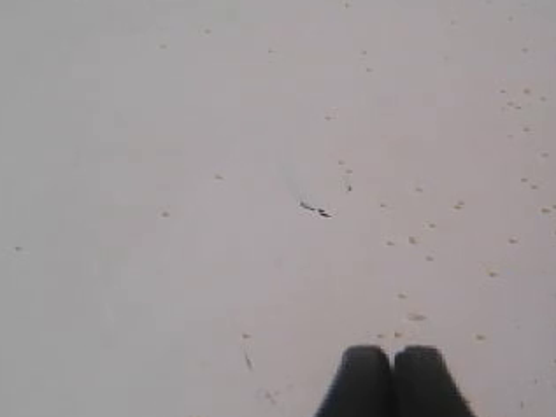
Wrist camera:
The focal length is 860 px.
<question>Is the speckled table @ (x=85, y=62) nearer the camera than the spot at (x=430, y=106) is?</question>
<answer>No.</answer>
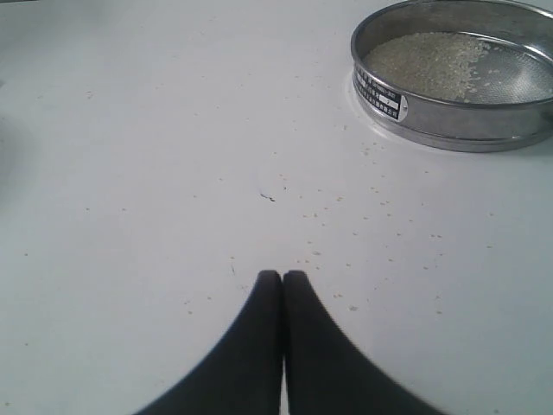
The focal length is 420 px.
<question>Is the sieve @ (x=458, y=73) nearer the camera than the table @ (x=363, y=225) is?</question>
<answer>No.</answer>
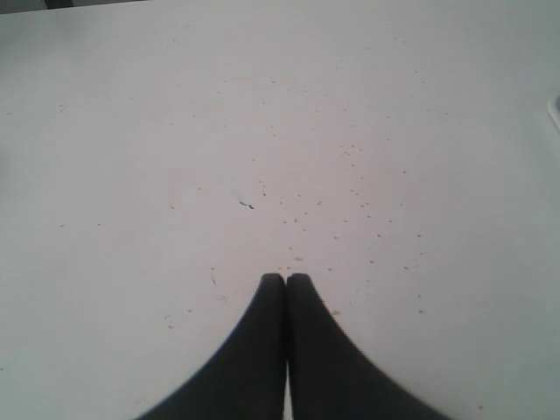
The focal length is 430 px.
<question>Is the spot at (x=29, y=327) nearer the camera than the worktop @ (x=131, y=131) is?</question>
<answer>Yes.</answer>
